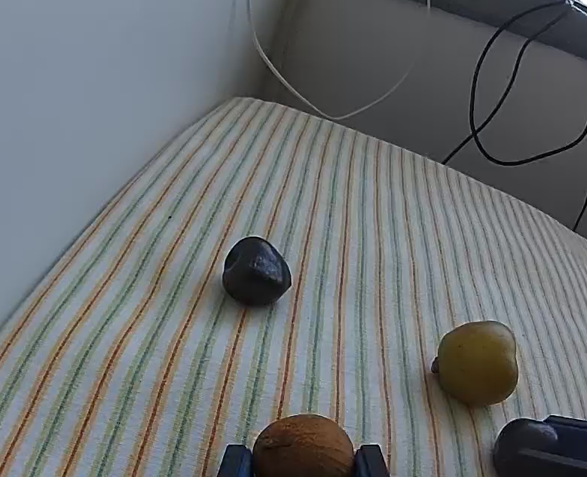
nearer of the striped cloth @ <132, 368> and the brown round fruit @ <304, 460>: the brown round fruit
nearer of the spot at pixel <38, 294> and the spot at pixel <390, 154>: the spot at pixel <38, 294>
nearer of the spot at pixel <47, 263> and the spot at pixel <435, 181>: the spot at pixel <47, 263>
nearer of the spot at pixel <296, 303> and the spot at pixel <418, 471>: the spot at pixel <418, 471>
depth to the spot at pixel <9, 416>: 107 millimetres
Distance (the striped cloth @ <132, 368>, the brown round fruit @ <304, 460>): 63 millimetres
